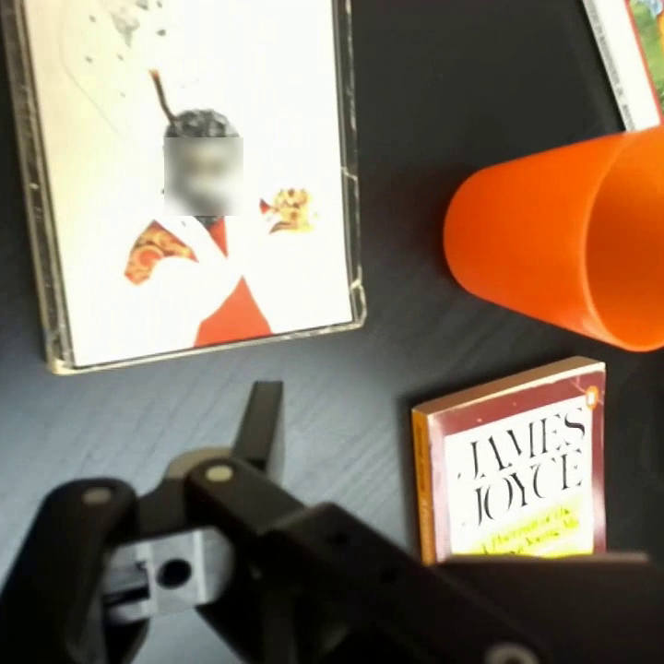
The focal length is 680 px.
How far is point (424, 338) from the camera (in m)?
0.296
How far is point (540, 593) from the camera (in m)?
0.089
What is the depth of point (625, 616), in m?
0.085
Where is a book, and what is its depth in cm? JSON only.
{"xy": [510, 434], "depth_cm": 31.0}
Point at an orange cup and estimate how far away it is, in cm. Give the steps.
Location: (584, 231)
Opposite edges: (554, 323), (619, 134)
Apparent size = √((619 − 554)² + (323 − 134)²) = 200 px
True size ≈ 6.6 cm
Distance from the camera = focal length × true size ÷ apparent size = 680 × 6.6 ÷ 200 = 22.4 cm
